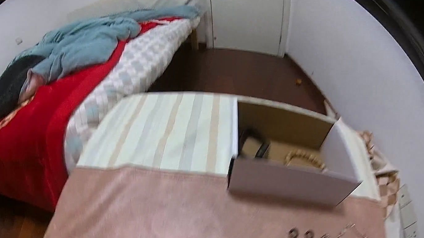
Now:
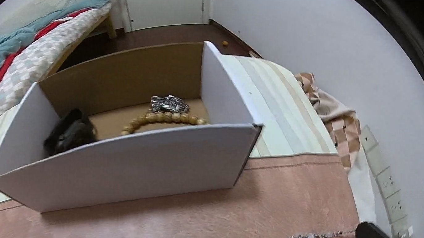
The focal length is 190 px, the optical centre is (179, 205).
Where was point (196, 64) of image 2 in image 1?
[325, 131]
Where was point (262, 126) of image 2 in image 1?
[360, 183]
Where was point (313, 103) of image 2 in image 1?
[369, 159]
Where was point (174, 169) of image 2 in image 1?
[325, 189]
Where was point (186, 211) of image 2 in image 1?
[316, 212]
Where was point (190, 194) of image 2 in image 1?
[317, 204]
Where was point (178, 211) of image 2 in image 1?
[313, 211]
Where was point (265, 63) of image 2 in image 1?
[349, 131]
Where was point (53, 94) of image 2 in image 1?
[241, 112]
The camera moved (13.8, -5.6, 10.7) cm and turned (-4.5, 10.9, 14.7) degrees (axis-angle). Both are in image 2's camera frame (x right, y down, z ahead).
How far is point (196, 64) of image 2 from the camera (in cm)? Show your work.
In image 1: (325, 131)
Lens distortion: too large to triangulate
Estimated depth: about 14.5 cm
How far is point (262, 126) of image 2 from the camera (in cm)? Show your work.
In image 1: (360, 183)
Lens distortion: too large to triangulate
Estimated depth: about 8.1 cm
